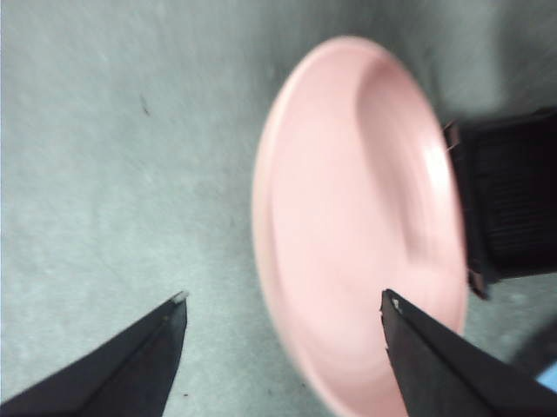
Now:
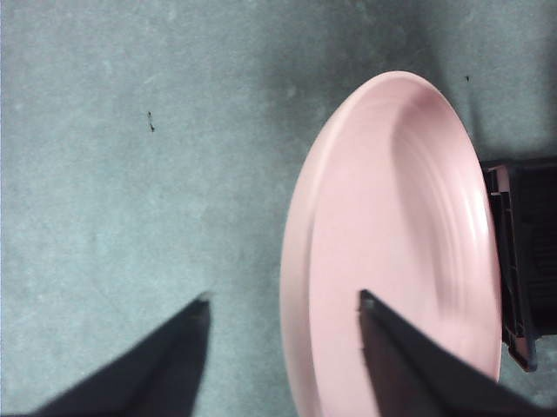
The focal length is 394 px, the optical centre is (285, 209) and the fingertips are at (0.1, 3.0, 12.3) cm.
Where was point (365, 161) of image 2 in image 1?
[331, 121]
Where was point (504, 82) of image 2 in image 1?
[460, 54]
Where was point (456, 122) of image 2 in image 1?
[412, 87]
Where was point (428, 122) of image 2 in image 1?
[388, 89]
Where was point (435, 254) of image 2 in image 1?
[403, 209]
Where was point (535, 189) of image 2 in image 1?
[490, 148]
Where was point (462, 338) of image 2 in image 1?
[430, 282]
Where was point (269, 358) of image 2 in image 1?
[261, 315]
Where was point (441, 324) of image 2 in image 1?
[410, 270]
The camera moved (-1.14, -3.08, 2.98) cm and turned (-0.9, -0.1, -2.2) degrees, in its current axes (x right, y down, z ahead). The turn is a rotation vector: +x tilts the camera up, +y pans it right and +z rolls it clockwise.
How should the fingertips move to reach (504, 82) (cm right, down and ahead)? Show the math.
Same point in image 1: (460, 54)
Lens distortion: small
Without the rotation = (460, 54) rotated by (0.9, 0.1, 2.2) degrees = (468, 54)
Disparity in x = 468 - 504 = -36 px
Pixels from centre = 468 - 285 = 183 px
Depth = (focal length * move right - pixels from centre * move ahead) / disparity = (394 * (-1.14) - 183 * 2.98) / (-36) = (-449.16 - 545.34) / (-36) = -994.5 / (-36) = 27.6 cm
Right of the camera = (x - centre x) * depth / focal length = (504 - 285) * 27.6 / 394 = 15.3 cm
Down from the camera = (y - centre y) * depth / focal length = (82 - 209) * 27.6 / 394 = -8.9 cm
From the fingertips = (right, down, depth) - fingertips = (15.3, -8.9, 27.6) - (0.1, 3.0, 12.3) = (15.2, -11.9, 15.3) cm
Is that point where the fingertips would close? no
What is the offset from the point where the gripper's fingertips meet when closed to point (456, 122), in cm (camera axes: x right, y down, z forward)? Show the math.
Same point in image 1: (412, 87)
Lens distortion: small
Without the rotation = (412, 87) rotated by (0.9, 0.1, 2.2) degrees = (418, 85)
Disparity in x = 418 - 456 = -38 px
Pixels from centre = 418 - 285 = 133 px
Depth = (focal length * move right - pixels from centre * move ahead) / disparity = (394 * (-1.14) - 133 * 2.98) / (-38) = (-449.16 - 396.34) / (-38) = -845.5 / (-38) = 22.2 cm
Right of the camera = (x - centre x) * depth / focal length = (456 - 285) * 22.2 / 394 = 9.6 cm
Down from the camera = (y - centre y) * depth / focal length = (122 - 209) * 22.2 / 394 = -4.9 cm
From the fingertips = (right, down, depth) - fingertips = (9.6, -4.9, 22.2) - (0.1, 3.0, 12.3) = (9.5, -7.9, 9.9) cm
Is that point where the fingertips would close? no
